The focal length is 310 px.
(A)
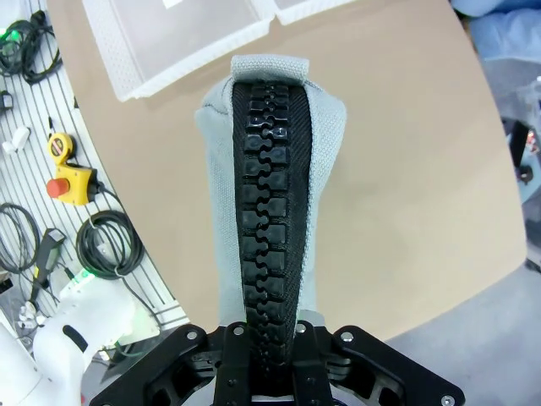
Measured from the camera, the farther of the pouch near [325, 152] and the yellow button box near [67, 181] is the yellow button box.
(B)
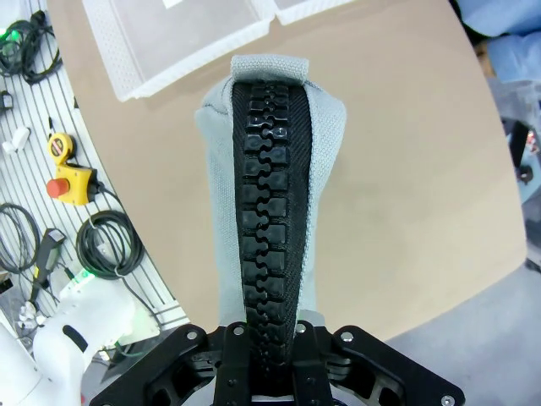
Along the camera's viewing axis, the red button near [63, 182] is 504mm out.
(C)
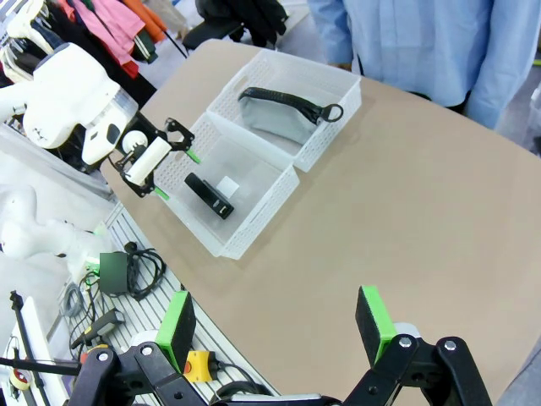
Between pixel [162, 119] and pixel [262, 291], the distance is 627mm.
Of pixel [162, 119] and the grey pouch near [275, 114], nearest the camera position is the grey pouch near [275, 114].
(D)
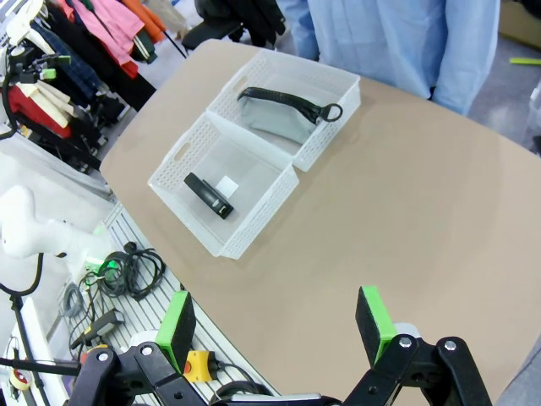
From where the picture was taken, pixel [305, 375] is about 443mm away.
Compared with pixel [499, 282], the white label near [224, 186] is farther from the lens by 289mm.
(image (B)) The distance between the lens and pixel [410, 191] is 410mm.
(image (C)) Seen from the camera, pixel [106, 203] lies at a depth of 2044mm.
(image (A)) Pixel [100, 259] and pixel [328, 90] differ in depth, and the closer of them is pixel [328, 90].
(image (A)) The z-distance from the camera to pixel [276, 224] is 89mm.
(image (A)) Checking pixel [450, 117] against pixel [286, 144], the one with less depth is pixel [286, 144].
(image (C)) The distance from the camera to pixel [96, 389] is 73mm.
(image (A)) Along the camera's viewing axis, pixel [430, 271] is 436mm out.
